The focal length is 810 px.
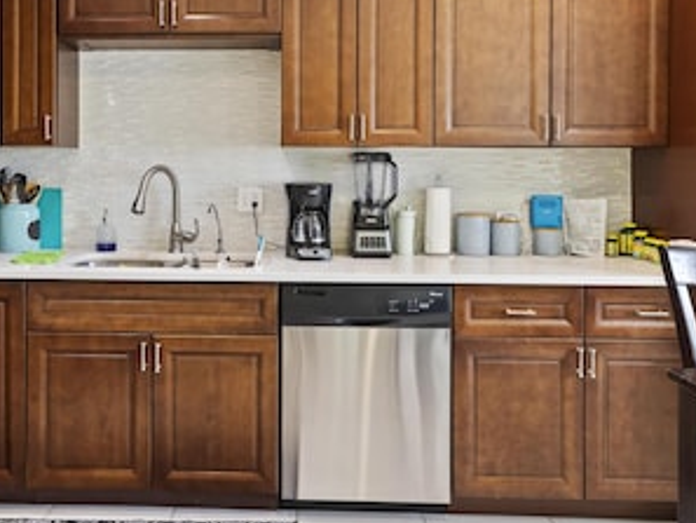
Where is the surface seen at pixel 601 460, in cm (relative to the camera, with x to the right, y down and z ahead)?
(88, 69, 307)

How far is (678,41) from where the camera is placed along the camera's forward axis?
10.3ft

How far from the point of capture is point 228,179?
3.51 meters

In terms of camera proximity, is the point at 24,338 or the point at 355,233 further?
the point at 355,233

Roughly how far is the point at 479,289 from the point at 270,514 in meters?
1.10

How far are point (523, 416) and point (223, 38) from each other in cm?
184

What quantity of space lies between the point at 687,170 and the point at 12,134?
2.62 meters

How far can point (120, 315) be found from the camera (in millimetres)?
2902

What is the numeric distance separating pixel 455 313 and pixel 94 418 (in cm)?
136

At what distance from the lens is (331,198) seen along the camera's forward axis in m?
3.53

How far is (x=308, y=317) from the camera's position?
2933 millimetres

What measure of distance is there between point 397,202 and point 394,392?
0.93 metres

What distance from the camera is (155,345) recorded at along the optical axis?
2909mm

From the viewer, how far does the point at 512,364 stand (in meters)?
3.02

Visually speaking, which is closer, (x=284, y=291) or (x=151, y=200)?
(x=284, y=291)

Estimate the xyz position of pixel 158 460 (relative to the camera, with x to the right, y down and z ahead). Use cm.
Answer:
(-70, 72, 297)

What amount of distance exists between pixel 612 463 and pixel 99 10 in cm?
257

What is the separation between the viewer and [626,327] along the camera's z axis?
3.02m

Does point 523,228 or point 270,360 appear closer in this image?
point 270,360

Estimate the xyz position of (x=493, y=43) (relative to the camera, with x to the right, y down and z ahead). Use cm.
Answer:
(57, -87, 321)

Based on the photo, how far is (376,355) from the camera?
296 cm
